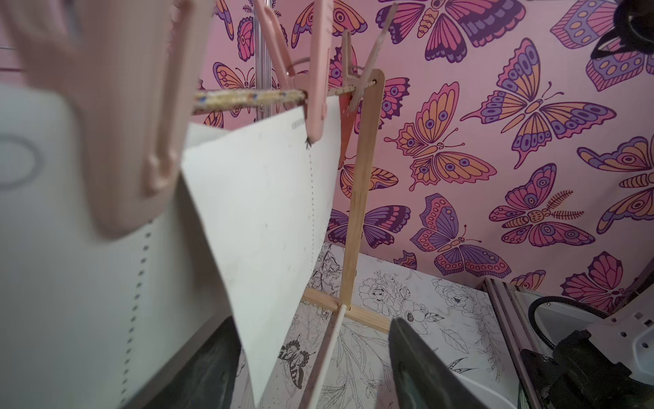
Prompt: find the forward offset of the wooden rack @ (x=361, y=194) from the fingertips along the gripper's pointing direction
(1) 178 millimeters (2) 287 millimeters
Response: 2

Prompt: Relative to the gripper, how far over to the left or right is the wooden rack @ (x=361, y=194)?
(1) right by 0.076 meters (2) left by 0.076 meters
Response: 1

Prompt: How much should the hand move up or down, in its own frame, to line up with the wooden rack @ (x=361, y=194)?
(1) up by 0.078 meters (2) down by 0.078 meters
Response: 2

